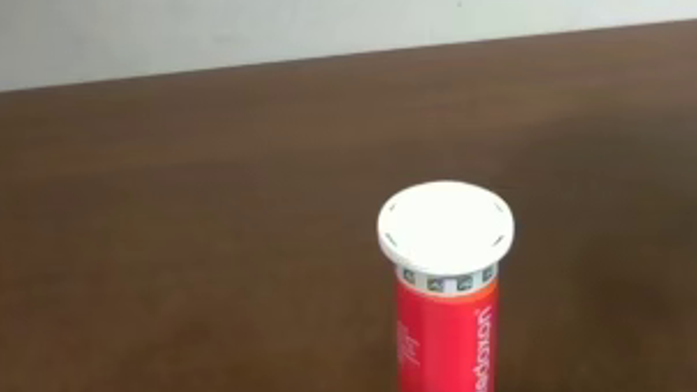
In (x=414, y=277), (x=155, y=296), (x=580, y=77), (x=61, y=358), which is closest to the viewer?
(x=414, y=277)

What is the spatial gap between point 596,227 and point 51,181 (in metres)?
0.343

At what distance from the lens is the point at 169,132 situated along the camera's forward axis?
0.537 meters

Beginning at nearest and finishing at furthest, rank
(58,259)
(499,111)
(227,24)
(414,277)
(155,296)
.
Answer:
(414,277), (155,296), (58,259), (499,111), (227,24)

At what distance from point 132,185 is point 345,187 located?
0.138 meters

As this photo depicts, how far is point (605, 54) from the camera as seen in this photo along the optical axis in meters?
0.586

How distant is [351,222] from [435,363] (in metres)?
0.231

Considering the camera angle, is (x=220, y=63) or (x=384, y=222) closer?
(x=384, y=222)

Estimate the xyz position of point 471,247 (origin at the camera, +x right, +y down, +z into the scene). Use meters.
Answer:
(0.030, 0.012, 0.182)

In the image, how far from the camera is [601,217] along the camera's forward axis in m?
0.413

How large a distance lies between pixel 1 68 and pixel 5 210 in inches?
7.73

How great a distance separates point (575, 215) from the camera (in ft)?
1.368

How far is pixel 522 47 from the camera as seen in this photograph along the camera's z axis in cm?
61.2

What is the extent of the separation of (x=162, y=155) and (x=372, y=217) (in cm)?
16.5

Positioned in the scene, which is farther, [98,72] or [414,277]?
[98,72]

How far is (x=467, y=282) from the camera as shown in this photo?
0.181 meters

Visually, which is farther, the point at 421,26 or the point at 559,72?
the point at 421,26

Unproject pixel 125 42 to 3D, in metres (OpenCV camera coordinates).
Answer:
(-0.182, -0.125, 0.605)

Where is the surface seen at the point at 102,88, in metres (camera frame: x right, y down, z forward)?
(-0.201, -0.088, 0.609)

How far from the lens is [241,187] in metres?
0.467

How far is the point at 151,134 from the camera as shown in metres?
0.536

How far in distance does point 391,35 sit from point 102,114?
240 millimetres

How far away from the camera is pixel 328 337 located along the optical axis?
0.354m
